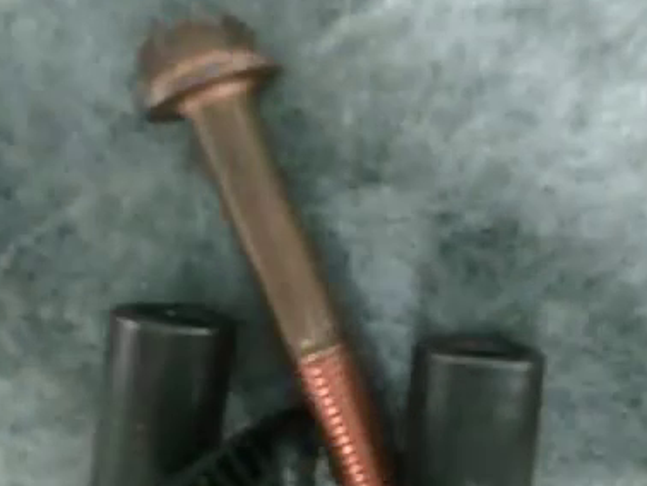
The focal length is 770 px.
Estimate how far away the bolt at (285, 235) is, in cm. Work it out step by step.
Physical span ≈ 6.3 cm
Opposite edges: (178, 25), (381, 422)
Apparent span = √((381 − 178)² + (422 − 25)²) = 446 px
Distance from the camera = focal length × physical span / apparent span = 770 × 6.3 / 446 = 10.9 cm
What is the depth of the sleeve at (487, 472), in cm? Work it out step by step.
Physical span ≈ 1.8 cm
Opposite edges: (403, 464), (533, 477)
Apparent span = √((533 − 403)² + (477 − 464)²) = 131 px
Distance from the camera = focal length × physical span / apparent span = 770 × 1.8 / 131 = 10.6 cm
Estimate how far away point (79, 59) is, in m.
0.116
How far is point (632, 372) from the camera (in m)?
0.111
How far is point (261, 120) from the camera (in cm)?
11.3
